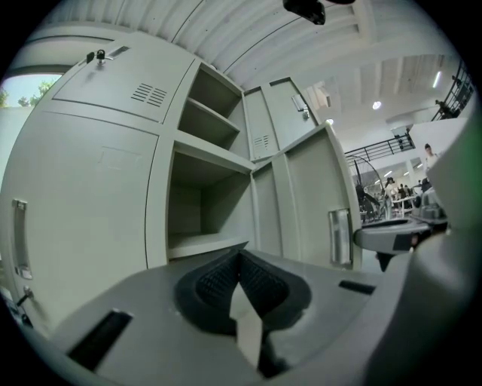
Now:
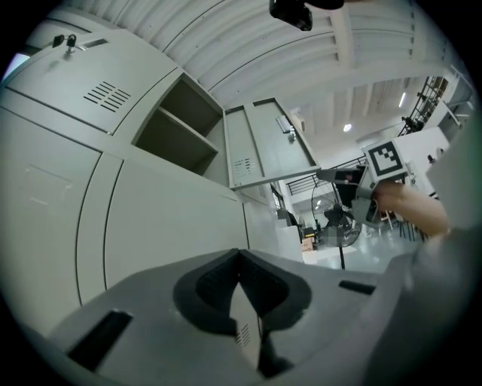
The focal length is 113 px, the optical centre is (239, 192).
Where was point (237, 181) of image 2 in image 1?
[257, 155]
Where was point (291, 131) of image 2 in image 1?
[304, 109]
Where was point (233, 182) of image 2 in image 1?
[253, 156]
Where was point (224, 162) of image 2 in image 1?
[245, 139]
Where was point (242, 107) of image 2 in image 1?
[259, 88]
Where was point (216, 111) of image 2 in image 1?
[235, 93]
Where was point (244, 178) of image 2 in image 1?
[262, 152]
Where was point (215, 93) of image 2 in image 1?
[231, 73]
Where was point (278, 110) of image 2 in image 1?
[293, 89]
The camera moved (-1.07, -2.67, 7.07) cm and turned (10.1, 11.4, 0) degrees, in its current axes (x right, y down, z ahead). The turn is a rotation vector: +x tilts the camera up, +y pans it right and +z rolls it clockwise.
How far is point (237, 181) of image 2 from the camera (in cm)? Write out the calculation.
Match in image 1: (257, 155)
Lens distortion: small
Without the rotation = (257, 155) rotated by (-10.1, -11.4, 0) degrees = (234, 176)
Parallax in y = 176 - 181 = -5 px, too small to triangulate
Estimated depth: about 33.1 cm
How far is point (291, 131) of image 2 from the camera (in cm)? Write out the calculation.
Match in image 1: (304, 109)
Lens distortion: too large to triangulate
Estimated depth: about 33.0 cm
